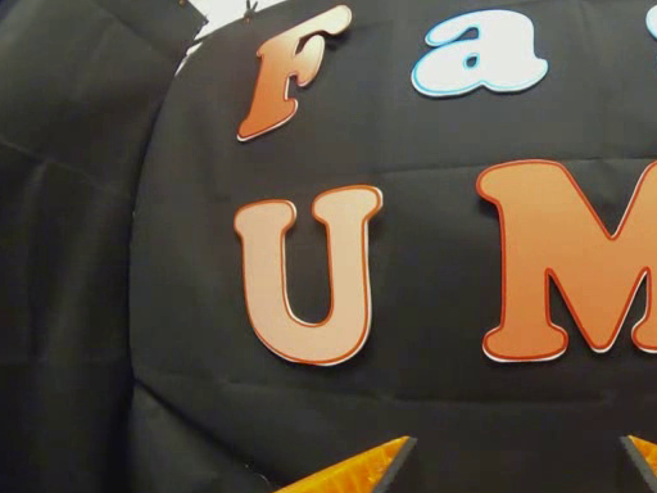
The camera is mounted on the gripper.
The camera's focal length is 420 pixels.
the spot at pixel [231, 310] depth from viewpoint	0.843 m.
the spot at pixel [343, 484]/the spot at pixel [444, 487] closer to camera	The spot at pixel [343, 484].
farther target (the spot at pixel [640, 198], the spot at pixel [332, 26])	The spot at pixel [332, 26].
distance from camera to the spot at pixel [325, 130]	0.796 m.
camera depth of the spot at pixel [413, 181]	0.671 m.
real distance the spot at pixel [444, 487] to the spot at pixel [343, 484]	0.662 m.
